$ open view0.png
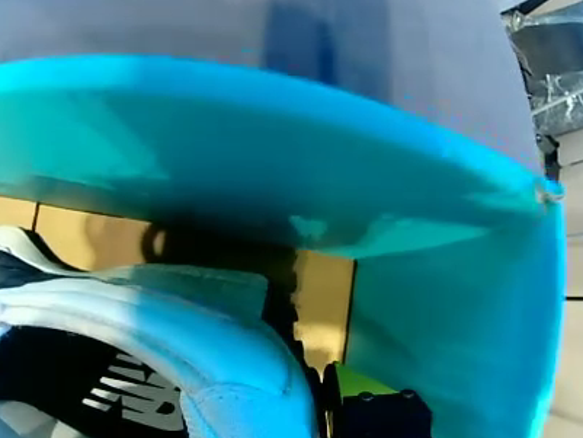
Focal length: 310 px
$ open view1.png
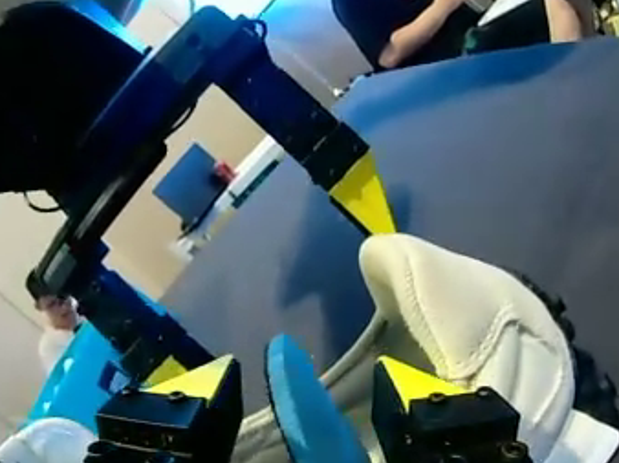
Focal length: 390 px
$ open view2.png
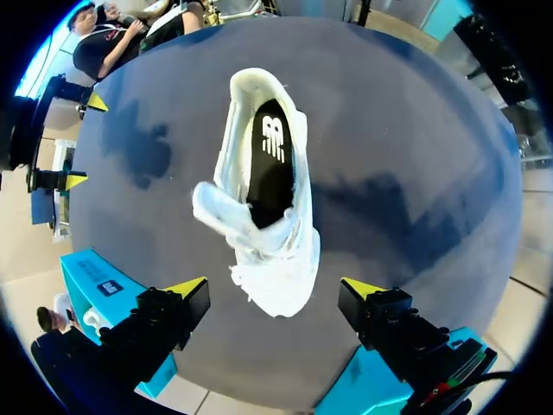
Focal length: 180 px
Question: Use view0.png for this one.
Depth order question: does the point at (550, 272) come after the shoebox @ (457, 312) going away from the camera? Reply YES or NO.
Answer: NO

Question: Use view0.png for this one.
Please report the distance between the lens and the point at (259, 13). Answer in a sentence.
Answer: The estimated depth of the point at (259, 13) from the camera is 8.6in.

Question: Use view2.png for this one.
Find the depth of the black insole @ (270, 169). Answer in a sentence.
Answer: From where the picture was taken, the black insole @ (270, 169) is about 8.3in away.

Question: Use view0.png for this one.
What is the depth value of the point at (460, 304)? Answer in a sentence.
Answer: The camera's distance to the point at (460, 304) comes out to 3.6in.

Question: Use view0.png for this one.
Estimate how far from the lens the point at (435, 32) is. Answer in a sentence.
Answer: The camera sees the point at (435, 32) at a depth of 10.4in.

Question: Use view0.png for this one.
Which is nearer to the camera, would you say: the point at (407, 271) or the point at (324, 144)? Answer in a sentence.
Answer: Of the point at (407, 271) and the point at (324, 144), the one in front from the camera's view is the point at (324, 144).

